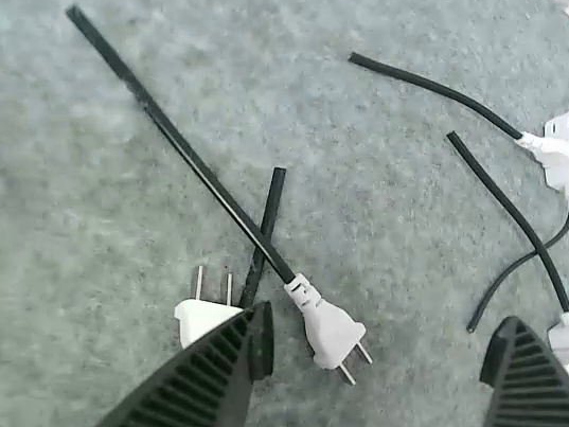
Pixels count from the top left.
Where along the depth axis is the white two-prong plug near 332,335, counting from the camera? ~19.8 cm
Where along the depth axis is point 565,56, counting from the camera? ~35.0 cm
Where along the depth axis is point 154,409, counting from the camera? ~8.8 cm
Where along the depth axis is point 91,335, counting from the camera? ~16.8 cm
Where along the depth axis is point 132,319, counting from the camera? ~17.5 cm
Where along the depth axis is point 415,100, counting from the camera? ~26.7 cm
